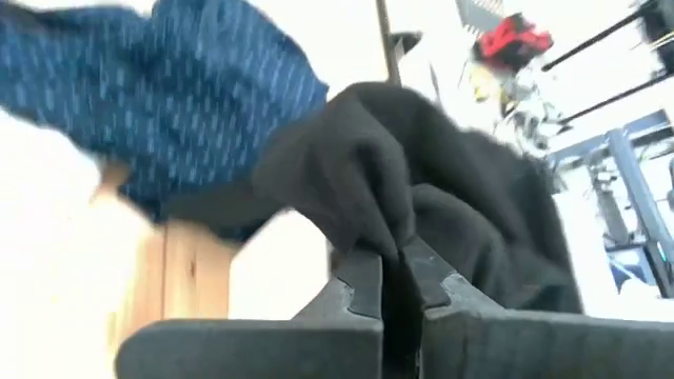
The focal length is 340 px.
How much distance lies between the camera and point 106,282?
11.19 inches

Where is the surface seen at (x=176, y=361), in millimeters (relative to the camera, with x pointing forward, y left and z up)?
(35, 17, -18)

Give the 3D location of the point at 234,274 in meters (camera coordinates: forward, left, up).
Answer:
(0.345, 0.107, -0.084)

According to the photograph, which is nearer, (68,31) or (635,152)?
(68,31)

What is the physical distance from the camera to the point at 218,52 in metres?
0.29

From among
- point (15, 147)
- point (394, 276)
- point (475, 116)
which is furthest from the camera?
point (475, 116)

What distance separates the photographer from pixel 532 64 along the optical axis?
9.563 feet

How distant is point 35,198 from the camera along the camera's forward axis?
0.27 meters

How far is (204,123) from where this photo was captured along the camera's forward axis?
0.28 m

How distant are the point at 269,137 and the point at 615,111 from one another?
3.13 metres

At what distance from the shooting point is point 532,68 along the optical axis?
2919 mm

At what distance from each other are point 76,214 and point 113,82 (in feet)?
0.38

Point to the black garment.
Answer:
(370, 210)

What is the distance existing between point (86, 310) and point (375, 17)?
0.61 meters

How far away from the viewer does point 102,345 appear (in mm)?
270

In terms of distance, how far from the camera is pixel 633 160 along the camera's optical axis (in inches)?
94.07

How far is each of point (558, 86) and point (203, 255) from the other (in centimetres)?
336.1

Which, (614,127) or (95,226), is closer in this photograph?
(95,226)
